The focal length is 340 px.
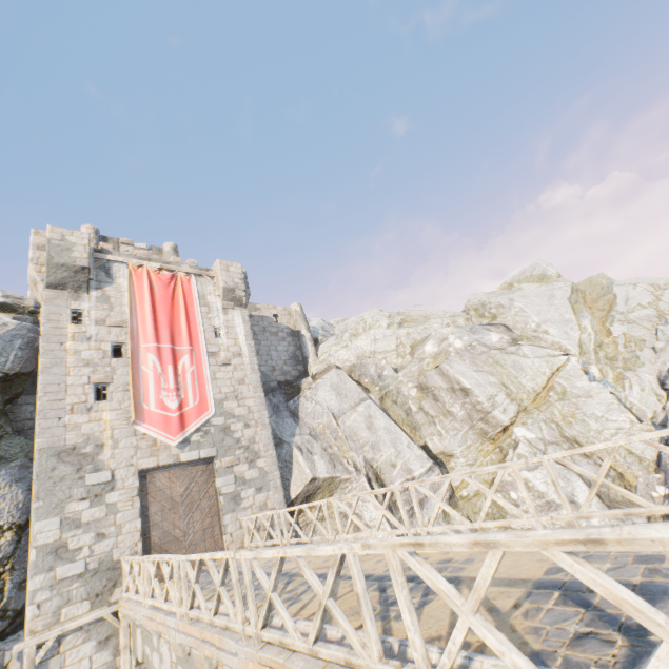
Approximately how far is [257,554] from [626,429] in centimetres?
1849

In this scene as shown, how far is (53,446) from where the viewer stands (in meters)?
11.8

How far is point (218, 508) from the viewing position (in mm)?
14311

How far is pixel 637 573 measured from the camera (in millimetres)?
3850

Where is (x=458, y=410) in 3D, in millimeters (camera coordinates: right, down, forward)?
(7294, 4484, 19793)

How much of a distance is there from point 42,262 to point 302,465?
14.9m

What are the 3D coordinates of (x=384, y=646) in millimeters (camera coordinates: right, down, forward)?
(561, 3555, 3827)

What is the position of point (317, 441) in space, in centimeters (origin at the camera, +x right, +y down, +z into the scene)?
(-97, 612, 1909)

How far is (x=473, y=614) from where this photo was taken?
8.19ft

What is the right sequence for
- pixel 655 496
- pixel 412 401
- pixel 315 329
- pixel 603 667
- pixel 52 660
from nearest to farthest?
pixel 603 667, pixel 52 660, pixel 655 496, pixel 412 401, pixel 315 329

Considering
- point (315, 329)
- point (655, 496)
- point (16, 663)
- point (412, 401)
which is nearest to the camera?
point (16, 663)

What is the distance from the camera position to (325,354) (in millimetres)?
24762

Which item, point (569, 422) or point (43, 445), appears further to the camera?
point (569, 422)

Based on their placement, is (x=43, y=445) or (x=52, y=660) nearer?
(x=52, y=660)

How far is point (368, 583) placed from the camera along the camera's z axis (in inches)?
239

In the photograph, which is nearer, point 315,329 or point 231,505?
point 231,505

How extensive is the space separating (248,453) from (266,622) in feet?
39.0

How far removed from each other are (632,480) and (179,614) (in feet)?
59.6

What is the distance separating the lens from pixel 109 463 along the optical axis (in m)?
12.5

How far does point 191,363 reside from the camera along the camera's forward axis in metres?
16.0

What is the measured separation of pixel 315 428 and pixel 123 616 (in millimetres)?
11368

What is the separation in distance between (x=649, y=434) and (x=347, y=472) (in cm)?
1478

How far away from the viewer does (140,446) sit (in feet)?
44.0
